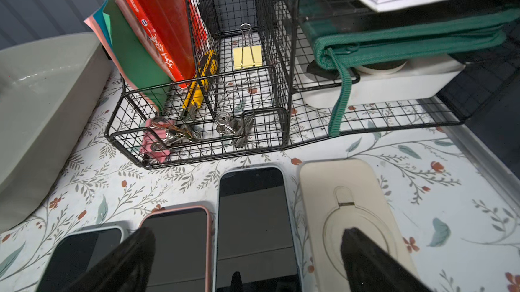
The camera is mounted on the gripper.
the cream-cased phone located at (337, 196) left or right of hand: right
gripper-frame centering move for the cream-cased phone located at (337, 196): 8.8 cm right, then 6.4 cm down
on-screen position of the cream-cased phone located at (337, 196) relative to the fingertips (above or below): above
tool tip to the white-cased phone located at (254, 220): 10.6 cm
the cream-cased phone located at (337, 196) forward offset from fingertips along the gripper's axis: 8.9 cm
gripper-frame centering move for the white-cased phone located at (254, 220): 0.3 cm right, then 7.8 cm down
